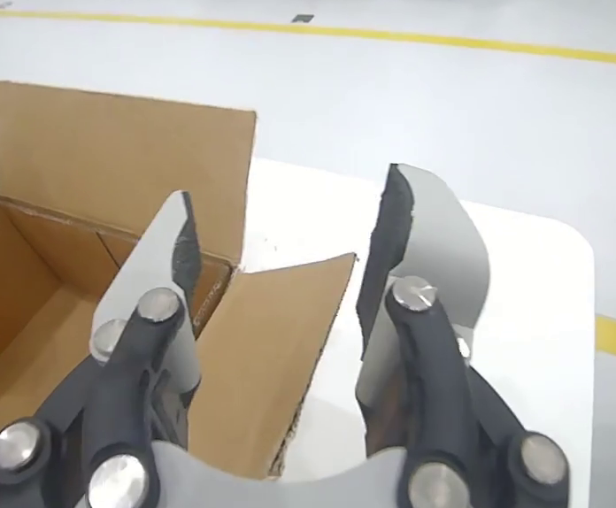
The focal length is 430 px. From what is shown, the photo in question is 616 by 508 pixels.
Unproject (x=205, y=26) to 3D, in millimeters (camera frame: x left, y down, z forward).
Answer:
(649, -1384, 2449)

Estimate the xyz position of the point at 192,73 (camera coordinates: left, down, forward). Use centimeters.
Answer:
(61.9, -92.4, 209.8)

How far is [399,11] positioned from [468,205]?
7.350ft

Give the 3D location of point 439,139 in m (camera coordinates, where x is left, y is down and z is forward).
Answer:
(-0.493, -0.432, 1.616)

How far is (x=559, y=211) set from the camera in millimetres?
1362

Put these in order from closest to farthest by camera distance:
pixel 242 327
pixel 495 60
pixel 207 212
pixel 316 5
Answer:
pixel 242 327 → pixel 207 212 → pixel 495 60 → pixel 316 5

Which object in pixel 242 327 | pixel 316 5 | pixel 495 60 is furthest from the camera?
pixel 316 5

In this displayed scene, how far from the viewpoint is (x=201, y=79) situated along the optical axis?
2056 millimetres

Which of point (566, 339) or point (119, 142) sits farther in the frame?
point (566, 339)

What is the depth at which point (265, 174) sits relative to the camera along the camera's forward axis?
2.106 feet

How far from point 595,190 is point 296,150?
105.2 cm

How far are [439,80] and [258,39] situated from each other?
1058 millimetres

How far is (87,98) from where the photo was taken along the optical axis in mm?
329

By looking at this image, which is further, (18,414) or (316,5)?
(316,5)

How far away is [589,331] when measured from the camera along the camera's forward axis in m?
0.448

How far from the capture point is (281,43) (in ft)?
7.246

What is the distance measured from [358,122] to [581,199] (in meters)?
0.850

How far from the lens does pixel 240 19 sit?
96.86 inches

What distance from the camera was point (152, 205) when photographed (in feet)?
1.118

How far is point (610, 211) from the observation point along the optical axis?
1.338 metres

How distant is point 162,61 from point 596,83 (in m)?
2.137

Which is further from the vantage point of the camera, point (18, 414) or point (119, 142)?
point (18, 414)

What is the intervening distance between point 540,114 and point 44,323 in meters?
1.807
